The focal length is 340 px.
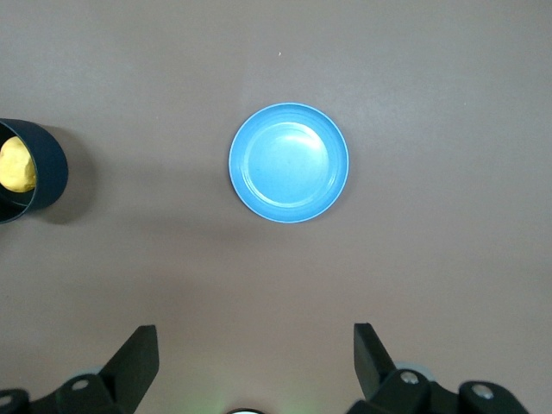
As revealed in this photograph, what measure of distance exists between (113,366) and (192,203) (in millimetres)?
489

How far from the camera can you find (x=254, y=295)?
0.620 metres

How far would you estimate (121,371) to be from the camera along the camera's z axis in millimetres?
115

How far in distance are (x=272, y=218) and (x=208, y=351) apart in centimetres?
29.7

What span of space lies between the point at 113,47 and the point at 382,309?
65.3cm

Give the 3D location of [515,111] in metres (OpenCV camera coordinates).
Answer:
(0.390, -0.159, 0.543)

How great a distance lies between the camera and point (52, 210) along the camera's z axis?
60.2 centimetres

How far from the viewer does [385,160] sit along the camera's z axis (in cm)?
56.6

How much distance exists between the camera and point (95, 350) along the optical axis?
654mm

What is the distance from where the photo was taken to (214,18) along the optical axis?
531mm

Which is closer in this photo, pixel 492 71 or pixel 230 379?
pixel 492 71

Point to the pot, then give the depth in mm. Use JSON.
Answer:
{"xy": [39, 172], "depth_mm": 521}

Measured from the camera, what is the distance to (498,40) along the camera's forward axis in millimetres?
523

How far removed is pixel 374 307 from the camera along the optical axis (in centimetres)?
61.7

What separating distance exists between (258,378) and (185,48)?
61.6 cm

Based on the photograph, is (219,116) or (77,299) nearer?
(219,116)

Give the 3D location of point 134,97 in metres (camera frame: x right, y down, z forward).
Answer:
(-0.241, -0.188, 0.559)
